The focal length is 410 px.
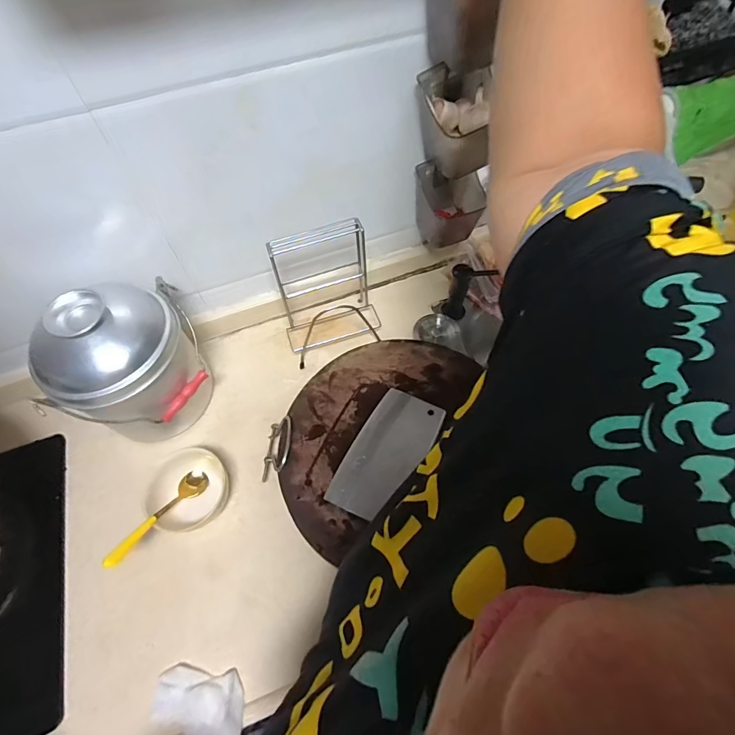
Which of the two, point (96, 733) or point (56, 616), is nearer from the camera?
point (96, 733)

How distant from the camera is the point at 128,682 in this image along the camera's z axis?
0.527 m

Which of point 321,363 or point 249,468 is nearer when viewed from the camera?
point 249,468

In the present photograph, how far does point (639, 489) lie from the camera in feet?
0.495

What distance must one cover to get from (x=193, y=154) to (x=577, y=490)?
0.596 m

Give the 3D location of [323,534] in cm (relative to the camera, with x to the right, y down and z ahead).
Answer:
(-6.0, 22.9, 55.7)

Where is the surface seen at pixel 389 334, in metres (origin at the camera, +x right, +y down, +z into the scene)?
(0.041, -0.063, 0.779)

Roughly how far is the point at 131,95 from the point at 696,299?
57.2 cm

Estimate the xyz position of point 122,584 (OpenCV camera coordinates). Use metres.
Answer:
(-0.344, 0.304, 0.572)

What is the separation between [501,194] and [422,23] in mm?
358

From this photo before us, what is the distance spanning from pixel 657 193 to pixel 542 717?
247mm

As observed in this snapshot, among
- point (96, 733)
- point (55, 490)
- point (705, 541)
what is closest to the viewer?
point (705, 541)

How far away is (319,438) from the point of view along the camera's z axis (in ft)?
2.048

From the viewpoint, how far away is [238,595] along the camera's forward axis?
0.569 metres

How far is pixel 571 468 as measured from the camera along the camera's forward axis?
171 mm

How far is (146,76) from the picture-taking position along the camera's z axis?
457mm

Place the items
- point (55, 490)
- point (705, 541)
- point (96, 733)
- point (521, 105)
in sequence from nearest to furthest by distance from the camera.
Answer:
point (705, 541)
point (521, 105)
point (96, 733)
point (55, 490)

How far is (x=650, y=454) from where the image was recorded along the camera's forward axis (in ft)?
0.496

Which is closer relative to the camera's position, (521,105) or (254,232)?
(521,105)

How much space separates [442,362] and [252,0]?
51.7cm

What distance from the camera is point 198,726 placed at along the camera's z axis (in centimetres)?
48.9

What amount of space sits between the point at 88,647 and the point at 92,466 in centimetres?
26.1

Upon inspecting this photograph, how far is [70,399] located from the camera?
539 mm
